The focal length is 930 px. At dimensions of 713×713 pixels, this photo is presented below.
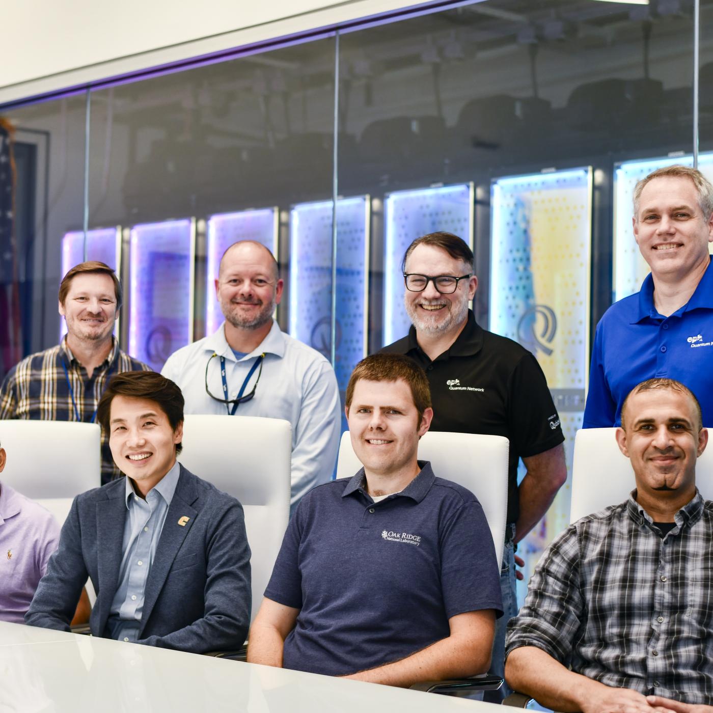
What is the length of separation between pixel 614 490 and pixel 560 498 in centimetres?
248

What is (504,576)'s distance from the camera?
2496mm

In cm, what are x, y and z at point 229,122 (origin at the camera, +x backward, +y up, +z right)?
(-571, 144, -78)

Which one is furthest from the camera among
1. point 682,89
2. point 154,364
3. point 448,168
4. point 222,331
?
point 154,364

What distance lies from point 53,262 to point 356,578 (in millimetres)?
4608

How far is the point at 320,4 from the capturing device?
12.8 ft

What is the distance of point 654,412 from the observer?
198cm

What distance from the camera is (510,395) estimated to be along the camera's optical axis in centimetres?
263

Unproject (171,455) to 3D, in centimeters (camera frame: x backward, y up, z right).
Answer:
(-237, -25, -47)

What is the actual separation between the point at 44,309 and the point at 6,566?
152 inches

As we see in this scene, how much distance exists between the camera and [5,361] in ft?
20.2

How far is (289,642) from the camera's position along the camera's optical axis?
219 centimetres

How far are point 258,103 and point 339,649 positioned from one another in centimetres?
417

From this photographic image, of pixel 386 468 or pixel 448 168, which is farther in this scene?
pixel 448 168

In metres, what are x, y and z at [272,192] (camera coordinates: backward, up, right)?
(-5.52, 0.98, -0.50)

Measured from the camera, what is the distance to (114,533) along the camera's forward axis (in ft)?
7.64

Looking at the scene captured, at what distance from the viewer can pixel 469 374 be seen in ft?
8.72

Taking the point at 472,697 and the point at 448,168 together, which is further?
the point at 448,168

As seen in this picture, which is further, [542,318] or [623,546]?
[542,318]

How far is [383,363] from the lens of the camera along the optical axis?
7.50 ft

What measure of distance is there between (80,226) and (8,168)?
2.06 ft

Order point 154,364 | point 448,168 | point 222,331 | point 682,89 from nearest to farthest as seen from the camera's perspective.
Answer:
point 222,331 < point 682,89 < point 448,168 < point 154,364

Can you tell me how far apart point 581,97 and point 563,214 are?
22.2 inches
